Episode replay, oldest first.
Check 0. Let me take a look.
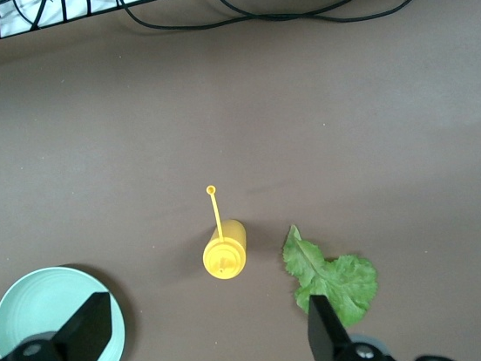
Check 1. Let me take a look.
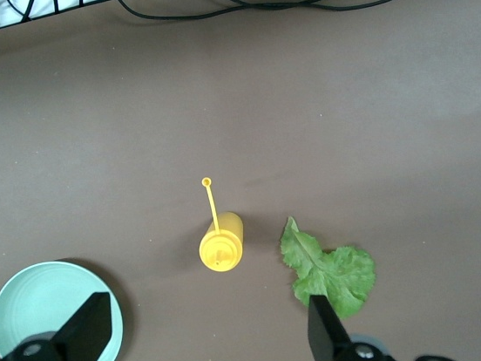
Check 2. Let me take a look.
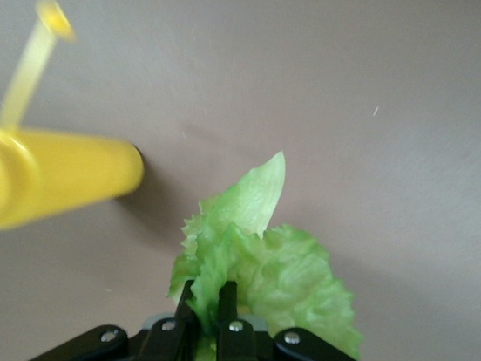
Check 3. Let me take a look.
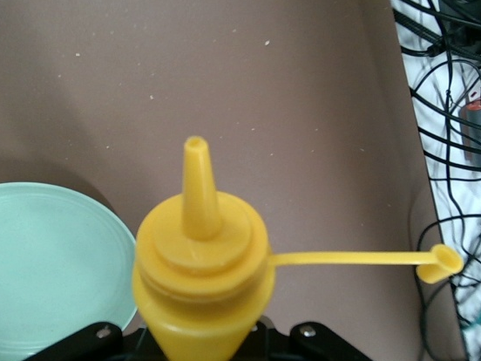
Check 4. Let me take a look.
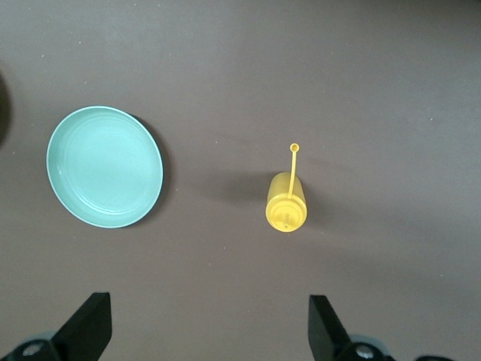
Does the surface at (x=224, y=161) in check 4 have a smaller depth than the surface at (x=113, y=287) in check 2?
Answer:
no
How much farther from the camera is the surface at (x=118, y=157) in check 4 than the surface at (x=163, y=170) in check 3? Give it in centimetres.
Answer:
21.4 cm
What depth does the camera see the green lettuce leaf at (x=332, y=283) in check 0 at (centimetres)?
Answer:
approx. 49.7 cm
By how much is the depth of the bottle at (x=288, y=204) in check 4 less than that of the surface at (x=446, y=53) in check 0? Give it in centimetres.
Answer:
11.8 cm
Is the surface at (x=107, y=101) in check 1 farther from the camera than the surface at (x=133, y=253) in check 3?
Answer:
yes
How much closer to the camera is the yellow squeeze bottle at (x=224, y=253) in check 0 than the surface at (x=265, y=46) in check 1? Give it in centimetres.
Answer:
13.5 cm
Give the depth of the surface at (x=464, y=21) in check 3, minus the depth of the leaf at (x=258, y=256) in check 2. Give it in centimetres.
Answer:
20.7 cm
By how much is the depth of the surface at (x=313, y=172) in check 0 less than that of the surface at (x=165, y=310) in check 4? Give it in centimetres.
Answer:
9.7 cm
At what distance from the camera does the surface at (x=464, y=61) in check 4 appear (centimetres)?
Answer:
approx. 46.5 cm
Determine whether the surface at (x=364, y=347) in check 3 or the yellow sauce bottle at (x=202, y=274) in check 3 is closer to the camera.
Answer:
the yellow sauce bottle at (x=202, y=274) in check 3
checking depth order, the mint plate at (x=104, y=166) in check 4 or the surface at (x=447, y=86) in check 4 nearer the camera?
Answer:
the surface at (x=447, y=86) in check 4
